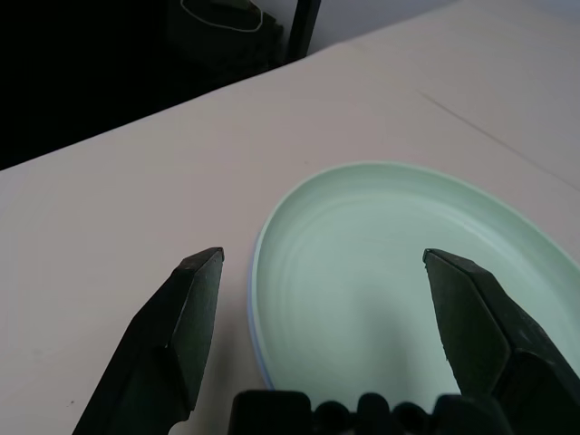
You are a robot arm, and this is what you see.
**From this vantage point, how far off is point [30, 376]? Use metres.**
0.142 m

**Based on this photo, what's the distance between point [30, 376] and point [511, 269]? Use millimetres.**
246 mm

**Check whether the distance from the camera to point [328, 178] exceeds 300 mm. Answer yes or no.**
no

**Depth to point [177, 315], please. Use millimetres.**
83 mm

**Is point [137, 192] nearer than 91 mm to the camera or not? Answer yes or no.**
no

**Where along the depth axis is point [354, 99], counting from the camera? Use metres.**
0.331 m

